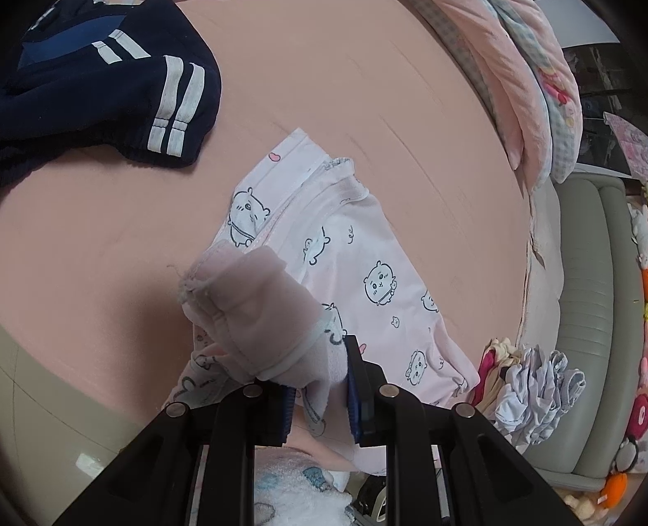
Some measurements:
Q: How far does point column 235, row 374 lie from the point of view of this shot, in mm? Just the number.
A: 89
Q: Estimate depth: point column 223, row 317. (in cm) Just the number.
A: 8.1
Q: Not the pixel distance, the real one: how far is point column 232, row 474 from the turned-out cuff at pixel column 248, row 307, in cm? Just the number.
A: 5.3
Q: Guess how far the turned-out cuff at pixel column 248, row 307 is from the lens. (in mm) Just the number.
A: 81
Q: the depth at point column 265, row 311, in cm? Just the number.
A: 8.2
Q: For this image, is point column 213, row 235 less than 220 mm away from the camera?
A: yes
